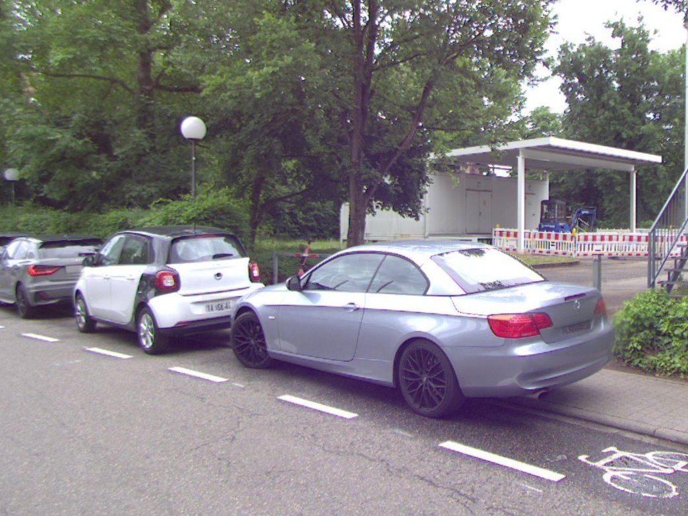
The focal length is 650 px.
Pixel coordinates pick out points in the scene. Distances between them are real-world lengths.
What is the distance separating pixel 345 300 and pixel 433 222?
85.4 feet

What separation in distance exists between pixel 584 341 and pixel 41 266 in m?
9.78

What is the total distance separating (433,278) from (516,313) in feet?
2.76

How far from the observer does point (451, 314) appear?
514 centimetres

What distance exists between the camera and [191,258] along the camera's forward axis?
28.2 ft

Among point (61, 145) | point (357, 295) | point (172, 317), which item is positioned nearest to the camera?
point (357, 295)

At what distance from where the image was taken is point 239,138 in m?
17.9

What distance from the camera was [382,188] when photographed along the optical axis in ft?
60.5

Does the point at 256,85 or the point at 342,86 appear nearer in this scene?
the point at 256,85

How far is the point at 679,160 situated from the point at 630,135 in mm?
28045

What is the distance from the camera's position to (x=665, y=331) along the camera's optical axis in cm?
671

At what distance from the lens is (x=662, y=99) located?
35961 millimetres

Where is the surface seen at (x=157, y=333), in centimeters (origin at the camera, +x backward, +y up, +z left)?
(-838, -88, 225)

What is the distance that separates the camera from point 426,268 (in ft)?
18.1

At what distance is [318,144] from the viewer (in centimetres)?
2015

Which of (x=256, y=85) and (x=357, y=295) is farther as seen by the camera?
(x=256, y=85)

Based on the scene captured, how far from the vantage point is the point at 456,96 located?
59.5ft

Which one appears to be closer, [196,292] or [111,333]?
[196,292]

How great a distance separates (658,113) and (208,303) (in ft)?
116

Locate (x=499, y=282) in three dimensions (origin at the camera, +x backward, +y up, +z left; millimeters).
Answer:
(-5346, -197, -1305)

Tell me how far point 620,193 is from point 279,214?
21666 millimetres

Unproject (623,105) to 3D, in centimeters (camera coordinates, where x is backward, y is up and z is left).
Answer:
(-3897, 925, -1767)

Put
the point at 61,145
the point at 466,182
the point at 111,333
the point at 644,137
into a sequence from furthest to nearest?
the point at 644,137 → the point at 466,182 → the point at 61,145 → the point at 111,333
